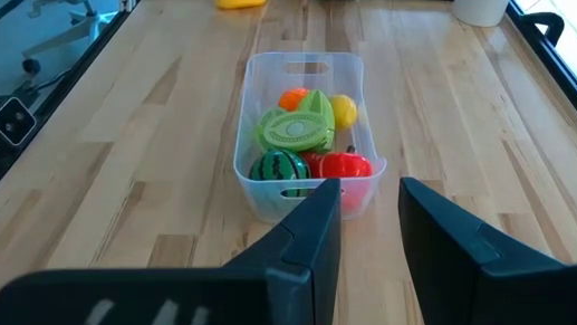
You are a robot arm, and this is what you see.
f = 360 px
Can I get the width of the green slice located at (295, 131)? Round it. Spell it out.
seven centimetres
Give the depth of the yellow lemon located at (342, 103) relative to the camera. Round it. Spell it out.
forty centimetres
